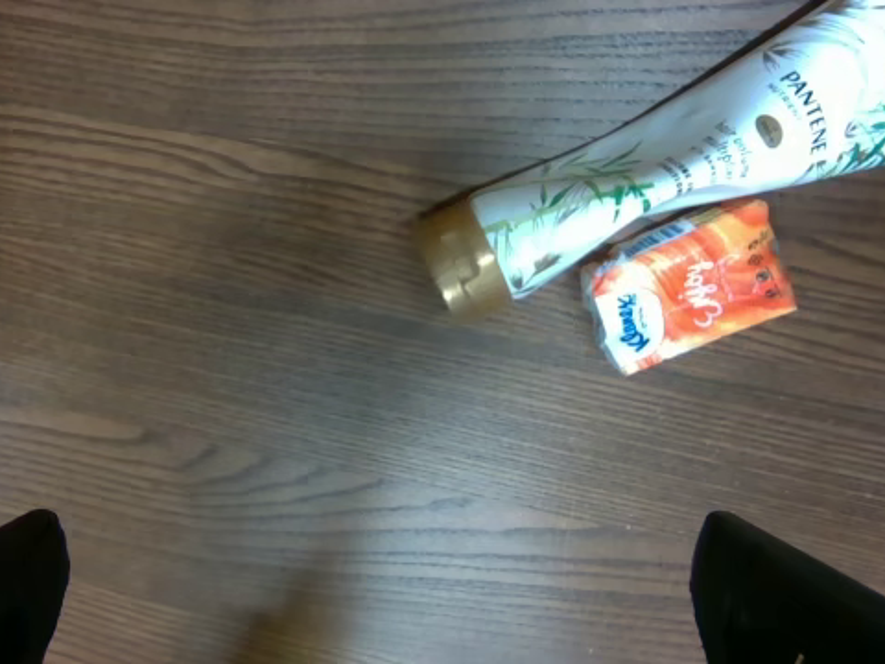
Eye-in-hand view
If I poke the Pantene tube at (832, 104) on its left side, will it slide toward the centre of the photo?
no
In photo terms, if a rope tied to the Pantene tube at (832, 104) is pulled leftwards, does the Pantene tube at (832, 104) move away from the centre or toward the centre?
toward the centre
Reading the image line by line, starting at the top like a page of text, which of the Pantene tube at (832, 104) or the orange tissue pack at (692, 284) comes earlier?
the Pantene tube
